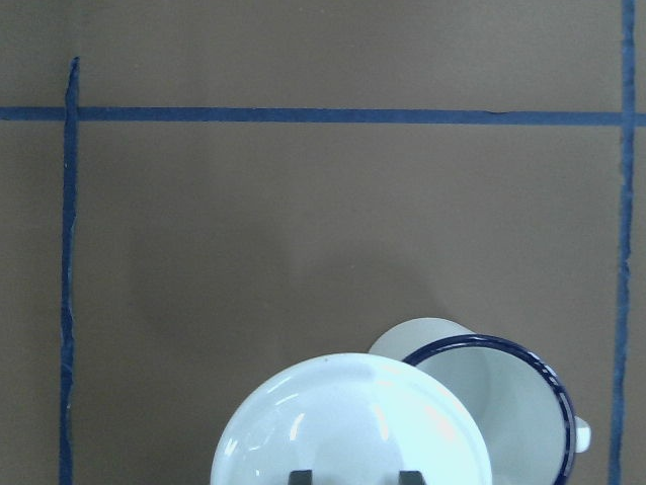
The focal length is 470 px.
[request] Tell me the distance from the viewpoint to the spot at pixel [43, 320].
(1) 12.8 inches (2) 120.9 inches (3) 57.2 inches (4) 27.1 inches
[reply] (1)
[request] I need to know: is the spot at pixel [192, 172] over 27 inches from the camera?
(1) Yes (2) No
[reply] (2)
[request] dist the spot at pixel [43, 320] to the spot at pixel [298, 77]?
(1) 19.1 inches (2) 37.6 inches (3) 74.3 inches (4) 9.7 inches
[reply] (4)
